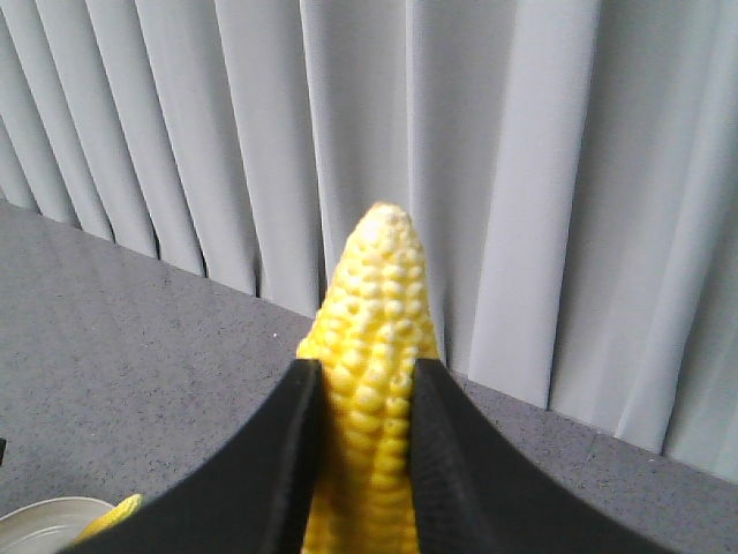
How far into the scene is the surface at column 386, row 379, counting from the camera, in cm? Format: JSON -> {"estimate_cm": 10.4}
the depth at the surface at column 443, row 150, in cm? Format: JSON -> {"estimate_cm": 57.9}
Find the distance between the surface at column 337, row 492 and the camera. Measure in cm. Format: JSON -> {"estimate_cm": 10.5}
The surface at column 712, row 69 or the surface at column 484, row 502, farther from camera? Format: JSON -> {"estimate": "surface at column 712, row 69"}
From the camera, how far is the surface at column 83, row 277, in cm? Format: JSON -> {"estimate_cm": 99.5}
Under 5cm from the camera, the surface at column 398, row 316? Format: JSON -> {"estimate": false}
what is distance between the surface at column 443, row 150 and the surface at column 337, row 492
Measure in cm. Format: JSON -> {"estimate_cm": 50.5}
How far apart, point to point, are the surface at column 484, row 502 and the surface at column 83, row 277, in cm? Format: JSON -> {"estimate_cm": 105.7}
